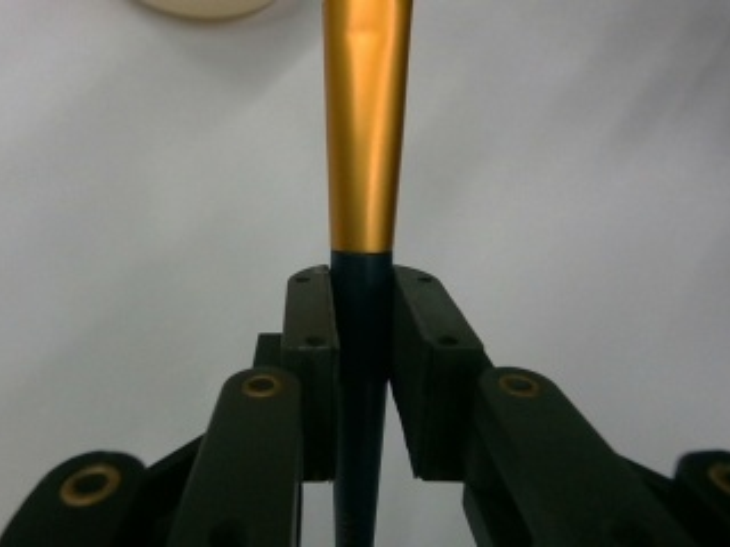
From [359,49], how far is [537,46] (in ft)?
0.634

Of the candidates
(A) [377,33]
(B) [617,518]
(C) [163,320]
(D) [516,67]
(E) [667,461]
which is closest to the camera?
(B) [617,518]

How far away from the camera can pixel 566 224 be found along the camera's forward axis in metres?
0.213

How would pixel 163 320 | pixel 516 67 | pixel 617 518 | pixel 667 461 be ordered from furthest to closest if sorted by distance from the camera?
pixel 516 67
pixel 667 461
pixel 163 320
pixel 617 518

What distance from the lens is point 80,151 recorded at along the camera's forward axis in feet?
0.590

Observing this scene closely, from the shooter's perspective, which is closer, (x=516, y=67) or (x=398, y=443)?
(x=398, y=443)

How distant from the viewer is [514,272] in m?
0.202

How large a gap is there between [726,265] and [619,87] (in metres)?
0.091

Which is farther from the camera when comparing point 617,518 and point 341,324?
point 341,324

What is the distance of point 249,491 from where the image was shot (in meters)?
0.049

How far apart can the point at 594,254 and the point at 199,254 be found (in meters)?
0.158

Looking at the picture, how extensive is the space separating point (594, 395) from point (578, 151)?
0.341 feet

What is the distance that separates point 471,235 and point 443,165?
3.2 cm

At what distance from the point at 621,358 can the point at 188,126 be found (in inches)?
7.60

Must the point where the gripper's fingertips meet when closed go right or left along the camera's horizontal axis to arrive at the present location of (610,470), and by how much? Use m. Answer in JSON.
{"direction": "right", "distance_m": 0.027}

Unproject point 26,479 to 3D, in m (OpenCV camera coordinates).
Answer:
(-0.108, 0.066, 0.147)

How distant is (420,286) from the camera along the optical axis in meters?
0.092

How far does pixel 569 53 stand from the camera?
0.785ft

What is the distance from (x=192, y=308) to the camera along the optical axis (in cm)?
17.3

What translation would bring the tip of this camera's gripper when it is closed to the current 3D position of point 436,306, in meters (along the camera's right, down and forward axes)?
(0.013, -0.002, -0.028)

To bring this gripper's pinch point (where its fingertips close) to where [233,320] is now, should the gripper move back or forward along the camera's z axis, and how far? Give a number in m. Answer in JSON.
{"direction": "forward", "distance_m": 0.061}

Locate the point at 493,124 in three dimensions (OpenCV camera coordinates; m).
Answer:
(0.055, -0.065, 0.220)

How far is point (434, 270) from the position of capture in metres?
0.196

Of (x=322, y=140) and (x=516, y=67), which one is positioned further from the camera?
(x=516, y=67)

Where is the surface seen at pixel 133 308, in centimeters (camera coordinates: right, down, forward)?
(-8.2, 1.3, 16.8)

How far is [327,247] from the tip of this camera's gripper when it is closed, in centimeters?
7.9

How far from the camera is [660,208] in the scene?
0.737ft
